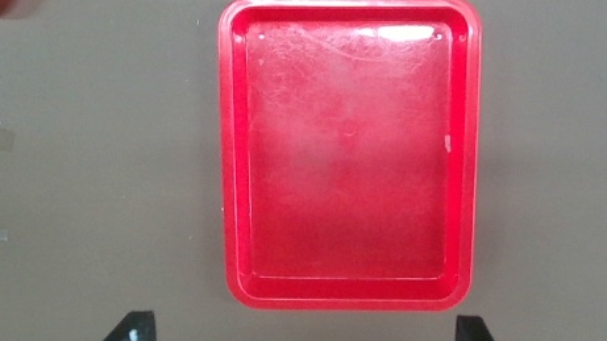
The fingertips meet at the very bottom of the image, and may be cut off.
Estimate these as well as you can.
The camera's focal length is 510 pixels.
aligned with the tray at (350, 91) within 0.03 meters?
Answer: No.
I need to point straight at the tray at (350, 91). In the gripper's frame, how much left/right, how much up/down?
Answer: 0.022 meters right / 0.067 meters up.
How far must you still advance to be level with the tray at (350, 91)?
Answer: Approximately 0.397 meters.
